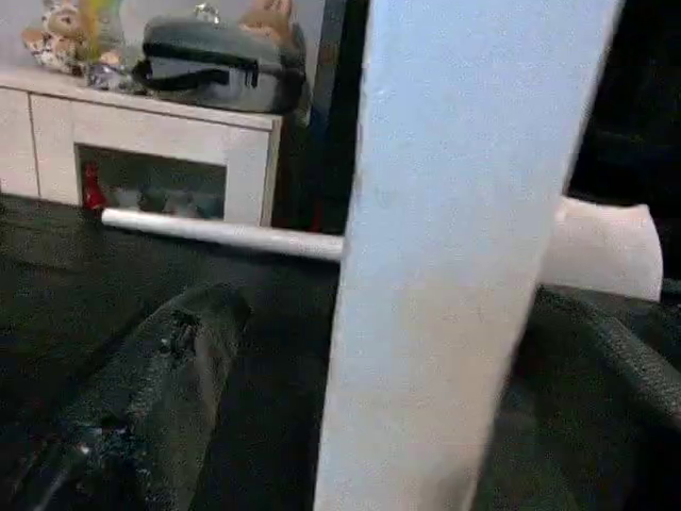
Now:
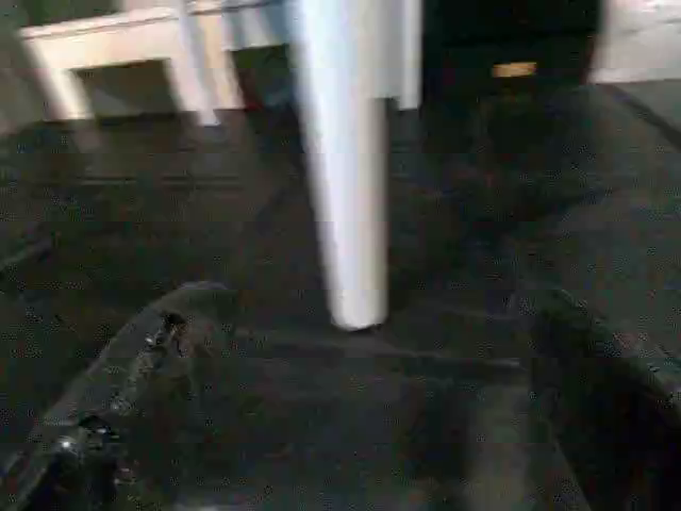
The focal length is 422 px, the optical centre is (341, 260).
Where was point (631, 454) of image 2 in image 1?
on the gripper
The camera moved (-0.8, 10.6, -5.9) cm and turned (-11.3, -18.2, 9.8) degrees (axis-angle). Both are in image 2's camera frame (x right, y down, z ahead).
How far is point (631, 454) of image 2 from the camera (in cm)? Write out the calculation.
Match in image 1: it moves with the camera, so can't triangulate
Depth by eye ~ 6.5 cm
